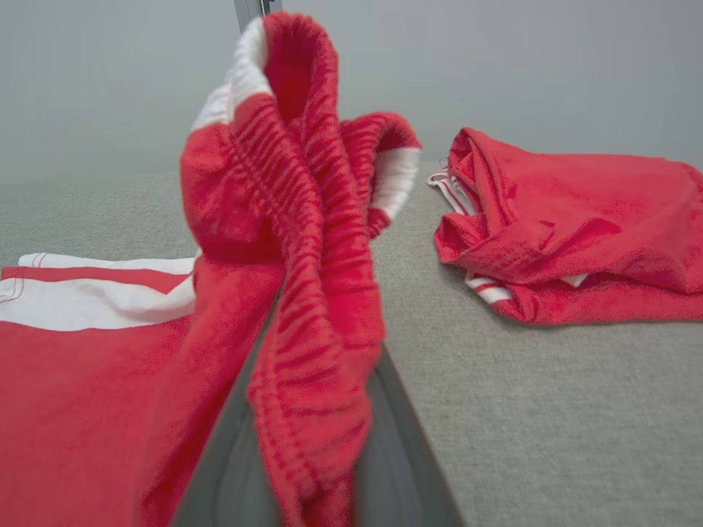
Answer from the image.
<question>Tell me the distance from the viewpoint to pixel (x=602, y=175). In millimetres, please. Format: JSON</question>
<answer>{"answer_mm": 249}</answer>
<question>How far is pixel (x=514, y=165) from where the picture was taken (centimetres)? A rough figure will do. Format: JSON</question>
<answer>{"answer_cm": 26}</answer>
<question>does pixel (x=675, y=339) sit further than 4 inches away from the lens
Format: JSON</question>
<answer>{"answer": true}</answer>
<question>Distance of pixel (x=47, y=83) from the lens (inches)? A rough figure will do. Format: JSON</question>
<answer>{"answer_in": 22}</answer>
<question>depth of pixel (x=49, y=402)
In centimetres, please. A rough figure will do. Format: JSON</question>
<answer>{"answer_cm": 16}</answer>
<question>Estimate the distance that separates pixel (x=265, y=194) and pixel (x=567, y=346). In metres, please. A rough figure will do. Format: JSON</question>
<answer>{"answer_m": 0.17}</answer>
